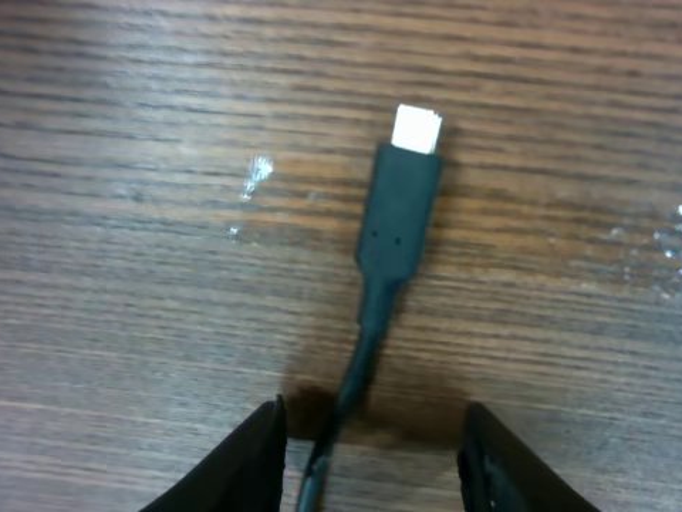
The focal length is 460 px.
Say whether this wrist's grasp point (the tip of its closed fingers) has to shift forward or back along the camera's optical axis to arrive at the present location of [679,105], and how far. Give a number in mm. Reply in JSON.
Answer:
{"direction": "back", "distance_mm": 17}

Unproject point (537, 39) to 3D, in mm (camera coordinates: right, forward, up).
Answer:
(35, 79, 38)

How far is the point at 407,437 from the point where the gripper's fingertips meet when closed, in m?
0.009

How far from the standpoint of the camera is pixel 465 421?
0.305 feet

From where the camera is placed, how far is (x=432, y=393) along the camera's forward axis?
0.312ft

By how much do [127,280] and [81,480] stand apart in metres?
0.051

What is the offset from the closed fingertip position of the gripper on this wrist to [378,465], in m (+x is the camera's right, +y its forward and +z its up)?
(0.001, 0.006, -0.011)

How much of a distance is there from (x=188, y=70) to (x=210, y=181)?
0.021m

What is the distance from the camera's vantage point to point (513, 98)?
0.081 m

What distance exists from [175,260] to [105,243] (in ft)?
0.049

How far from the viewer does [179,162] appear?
92mm

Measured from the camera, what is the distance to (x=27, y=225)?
0.326 feet

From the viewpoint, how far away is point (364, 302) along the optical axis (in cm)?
9.1

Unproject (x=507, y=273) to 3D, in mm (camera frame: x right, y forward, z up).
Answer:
(33, 88, -3)

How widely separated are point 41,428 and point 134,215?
5.6 centimetres

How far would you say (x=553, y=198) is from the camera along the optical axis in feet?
0.275

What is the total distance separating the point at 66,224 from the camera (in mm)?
98

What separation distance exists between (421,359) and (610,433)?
0.140 feet

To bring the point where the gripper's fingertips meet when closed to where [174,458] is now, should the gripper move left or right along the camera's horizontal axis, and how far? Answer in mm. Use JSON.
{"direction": "left", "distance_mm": 44}

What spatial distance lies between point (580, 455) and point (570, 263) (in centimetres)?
4.2

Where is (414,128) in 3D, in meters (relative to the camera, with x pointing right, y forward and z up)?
(0.013, 0.080, 0.022)

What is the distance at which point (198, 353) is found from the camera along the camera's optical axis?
0.329 feet
